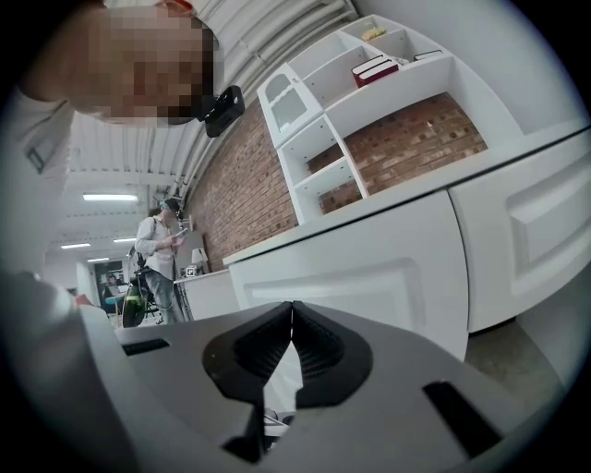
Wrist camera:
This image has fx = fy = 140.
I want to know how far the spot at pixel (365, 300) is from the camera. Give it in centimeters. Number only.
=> 13.3
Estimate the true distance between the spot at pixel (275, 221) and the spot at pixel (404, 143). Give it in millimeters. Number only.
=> 1021
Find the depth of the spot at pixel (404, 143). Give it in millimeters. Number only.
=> 557
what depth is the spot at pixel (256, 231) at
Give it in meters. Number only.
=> 1.306
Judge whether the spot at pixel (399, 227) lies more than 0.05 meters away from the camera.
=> yep
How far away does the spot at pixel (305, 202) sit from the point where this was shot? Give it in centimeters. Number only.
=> 67.0
